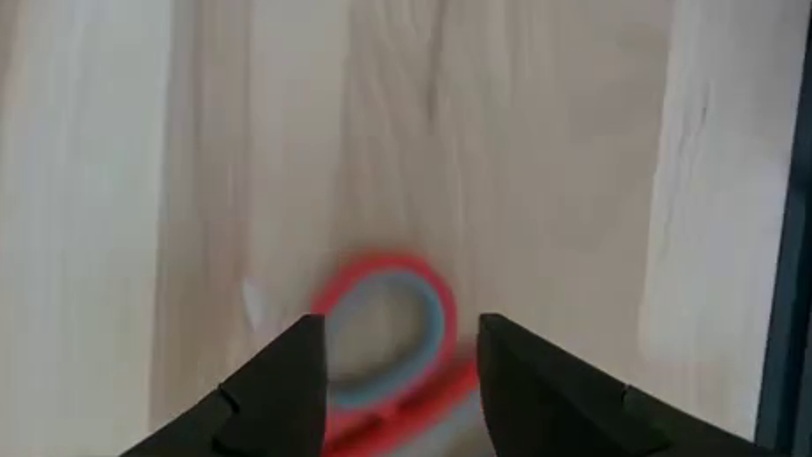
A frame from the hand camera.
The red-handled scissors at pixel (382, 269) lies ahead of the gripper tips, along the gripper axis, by 5.1 centimeters.
